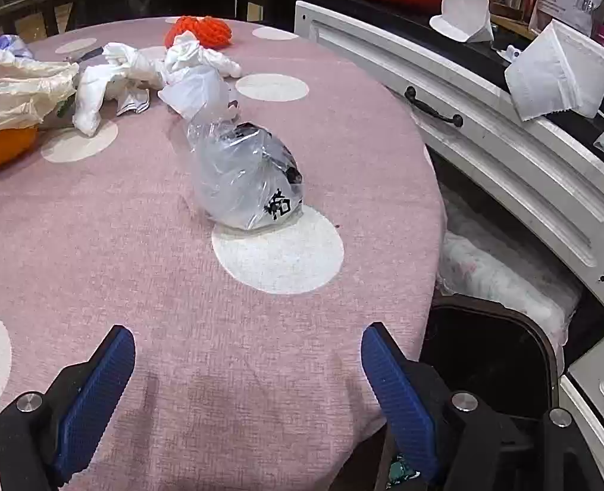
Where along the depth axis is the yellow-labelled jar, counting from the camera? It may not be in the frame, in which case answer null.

null

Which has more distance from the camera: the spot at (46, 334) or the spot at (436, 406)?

The spot at (46, 334)

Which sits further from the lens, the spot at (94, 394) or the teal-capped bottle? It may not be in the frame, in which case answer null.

null

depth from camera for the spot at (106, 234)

184 mm

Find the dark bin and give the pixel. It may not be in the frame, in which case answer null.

(493, 358)

